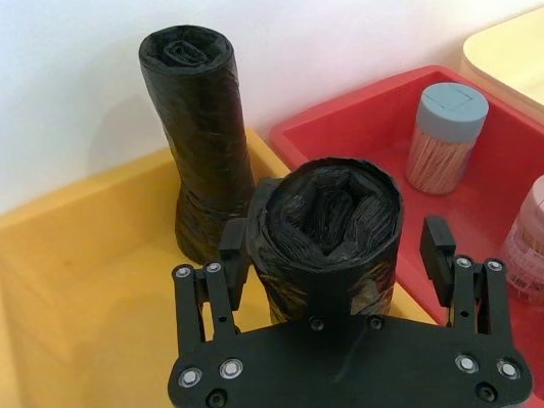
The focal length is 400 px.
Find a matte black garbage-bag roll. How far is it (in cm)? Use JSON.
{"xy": [186, 59], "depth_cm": 18.7}
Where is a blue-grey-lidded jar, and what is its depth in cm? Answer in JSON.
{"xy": [452, 110], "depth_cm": 29.6}
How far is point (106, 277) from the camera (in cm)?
27.3
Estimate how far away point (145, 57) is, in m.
0.183
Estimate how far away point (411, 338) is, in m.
0.114
